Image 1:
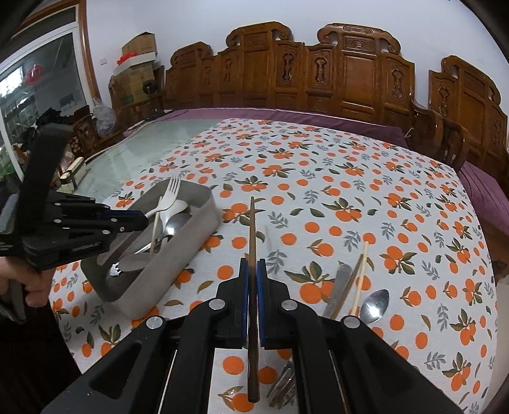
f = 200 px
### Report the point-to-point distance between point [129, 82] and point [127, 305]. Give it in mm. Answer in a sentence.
The real-world distance between point [129, 82] and point [127, 305] is approximately 2078 mm.

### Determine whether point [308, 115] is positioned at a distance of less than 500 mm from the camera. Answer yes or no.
No

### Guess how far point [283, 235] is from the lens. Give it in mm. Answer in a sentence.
The depth at point [283, 235] is 272 mm.

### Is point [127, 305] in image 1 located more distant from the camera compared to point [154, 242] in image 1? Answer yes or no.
No

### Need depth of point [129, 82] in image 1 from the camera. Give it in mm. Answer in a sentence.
Point [129, 82] in image 1 is at a depth of 1366 mm.

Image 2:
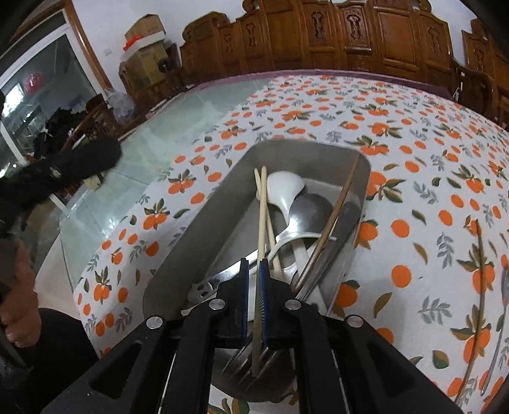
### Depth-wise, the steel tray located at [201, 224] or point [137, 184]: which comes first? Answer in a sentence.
From the camera's viewpoint, the closer of the steel tray located at [201, 224] and point [137, 184] is the steel tray located at [201, 224].

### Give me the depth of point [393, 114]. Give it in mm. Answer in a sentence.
The distance from the camera to point [393, 114] comes out to 279 mm.

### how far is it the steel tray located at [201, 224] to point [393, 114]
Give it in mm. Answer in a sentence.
Going straight from the steel tray located at [201, 224] to point [393, 114] covers 378 mm.

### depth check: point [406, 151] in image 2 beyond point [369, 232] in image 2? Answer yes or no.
Yes

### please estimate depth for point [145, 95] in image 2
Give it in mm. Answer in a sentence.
Looking through the camera, point [145, 95] in image 2 is about 1353 mm away.

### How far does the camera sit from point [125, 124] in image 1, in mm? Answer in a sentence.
Point [125, 124] in image 1 lies at roughly 1487 mm from the camera.

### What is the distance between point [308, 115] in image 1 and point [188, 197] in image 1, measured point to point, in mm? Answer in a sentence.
The distance separating point [308, 115] in image 1 and point [188, 197] in image 1 is roughly 972 mm.

